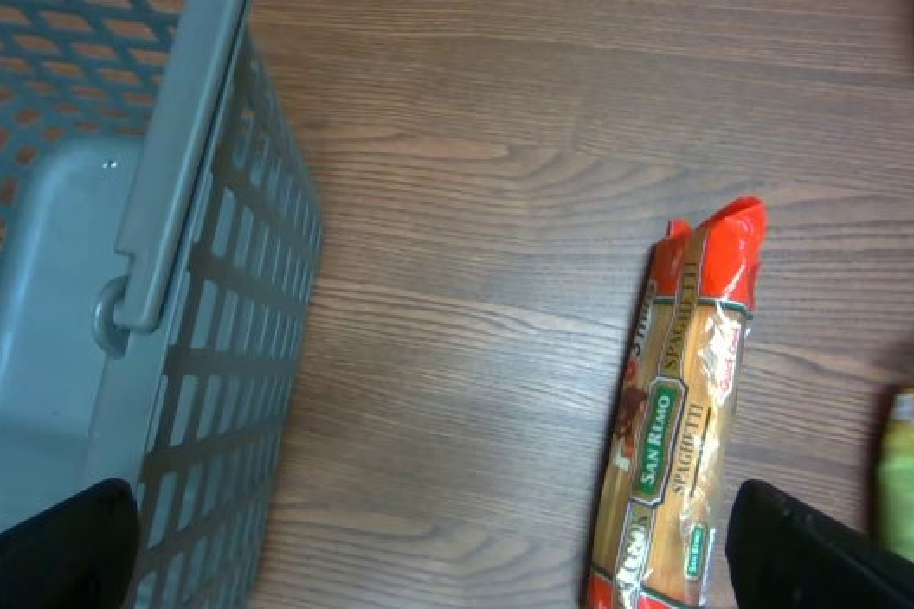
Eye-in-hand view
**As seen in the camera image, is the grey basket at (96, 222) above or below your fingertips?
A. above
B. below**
A

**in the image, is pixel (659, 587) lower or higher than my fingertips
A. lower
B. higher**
A

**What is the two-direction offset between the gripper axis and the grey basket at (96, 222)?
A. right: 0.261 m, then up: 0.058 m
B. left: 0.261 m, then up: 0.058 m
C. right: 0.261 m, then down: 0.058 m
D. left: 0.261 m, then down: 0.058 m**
D

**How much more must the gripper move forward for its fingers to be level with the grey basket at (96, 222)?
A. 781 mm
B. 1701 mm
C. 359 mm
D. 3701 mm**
C

